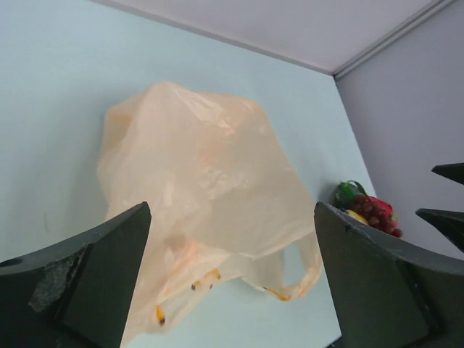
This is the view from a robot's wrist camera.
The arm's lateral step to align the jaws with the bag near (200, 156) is 4.8 cm left.
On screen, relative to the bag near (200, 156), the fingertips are lower.
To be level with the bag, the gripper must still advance 21.1 cm.
